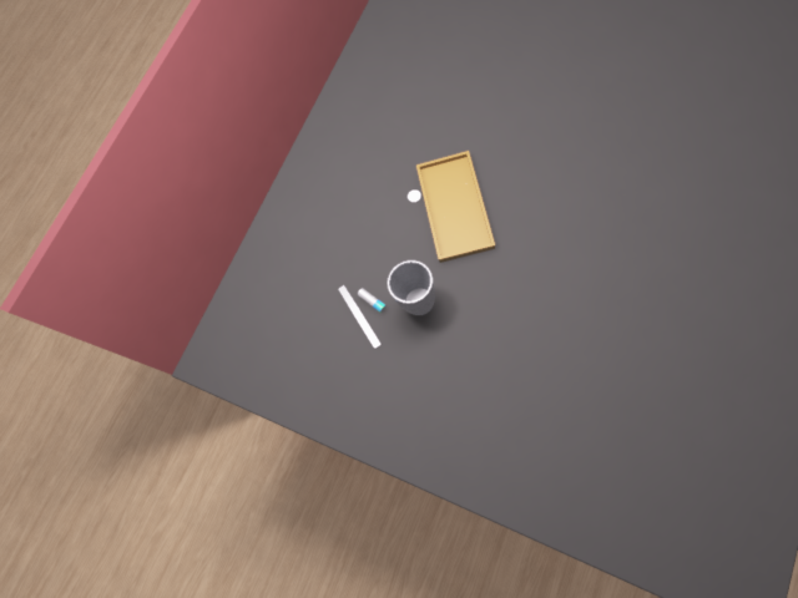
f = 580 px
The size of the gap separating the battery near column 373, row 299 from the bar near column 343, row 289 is 0.01 meters.
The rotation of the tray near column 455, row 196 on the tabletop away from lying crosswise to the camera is 79°.
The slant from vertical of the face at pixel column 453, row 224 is 90°.
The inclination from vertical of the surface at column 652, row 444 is 90°.
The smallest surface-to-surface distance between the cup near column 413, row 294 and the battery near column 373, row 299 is 0.03 meters.
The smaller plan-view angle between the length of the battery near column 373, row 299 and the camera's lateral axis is 40°.
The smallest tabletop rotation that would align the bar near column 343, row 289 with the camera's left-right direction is 59°.
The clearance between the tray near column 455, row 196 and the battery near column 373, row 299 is 0.11 meters.
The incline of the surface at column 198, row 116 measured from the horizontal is 90°.
